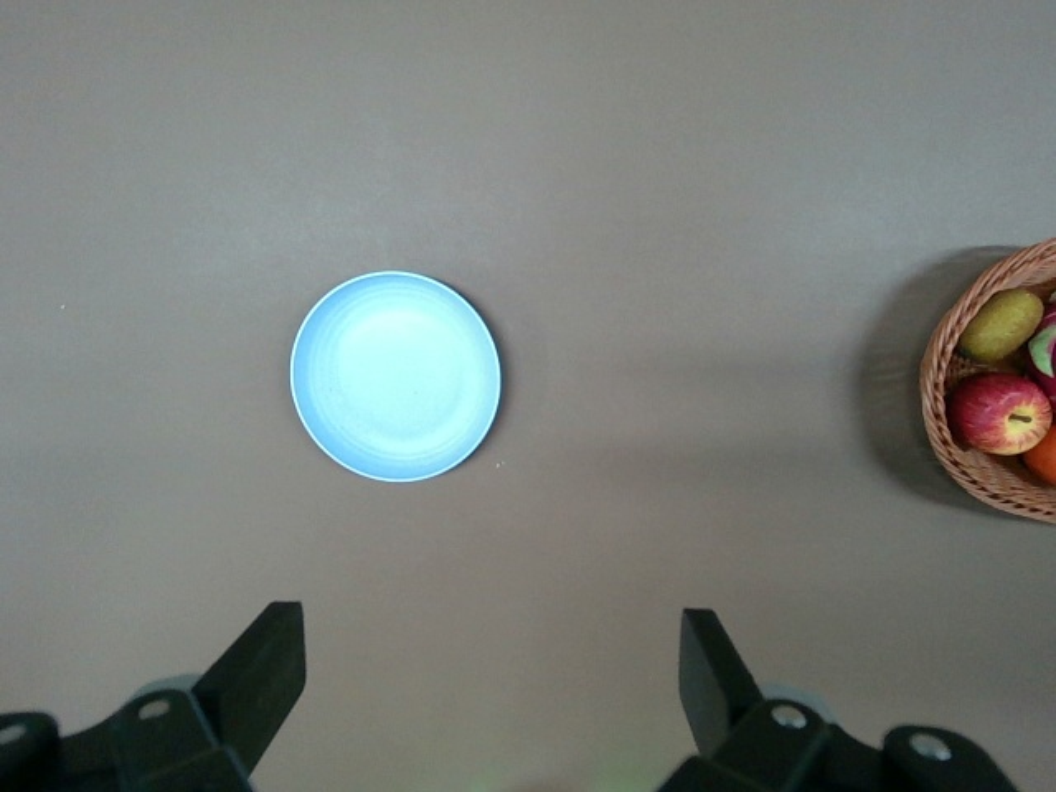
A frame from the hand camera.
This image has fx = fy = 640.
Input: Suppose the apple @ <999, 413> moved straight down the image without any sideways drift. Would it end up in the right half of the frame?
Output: Yes.
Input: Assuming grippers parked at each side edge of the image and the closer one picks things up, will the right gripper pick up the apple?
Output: Yes.
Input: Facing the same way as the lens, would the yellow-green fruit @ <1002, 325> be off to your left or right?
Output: Right.
